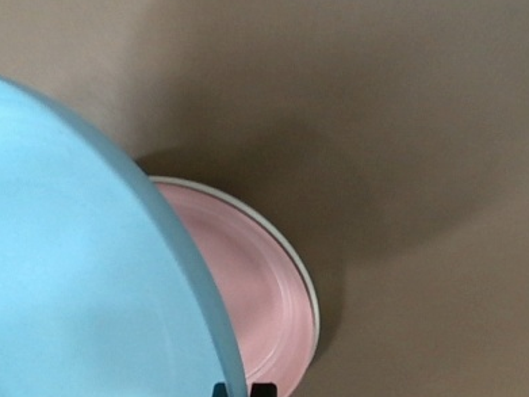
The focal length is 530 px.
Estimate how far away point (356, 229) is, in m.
0.319
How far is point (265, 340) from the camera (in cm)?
33.7
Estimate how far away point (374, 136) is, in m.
0.292
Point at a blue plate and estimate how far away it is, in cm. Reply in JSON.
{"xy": [38, 320], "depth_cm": 19.7}
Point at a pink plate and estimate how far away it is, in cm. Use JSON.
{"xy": [260, 275], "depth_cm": 31.8}
